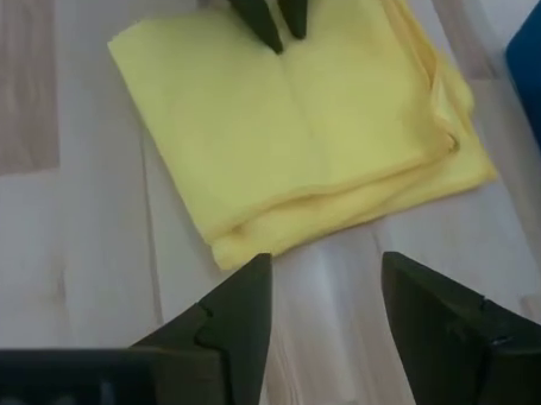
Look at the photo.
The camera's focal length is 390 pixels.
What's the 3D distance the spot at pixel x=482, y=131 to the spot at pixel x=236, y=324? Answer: 258 millimetres
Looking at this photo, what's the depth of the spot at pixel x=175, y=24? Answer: 252 millimetres
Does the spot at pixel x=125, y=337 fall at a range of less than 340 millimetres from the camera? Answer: Yes
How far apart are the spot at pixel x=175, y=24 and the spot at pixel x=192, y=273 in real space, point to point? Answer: 161 millimetres
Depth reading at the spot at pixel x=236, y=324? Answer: 67 millimetres
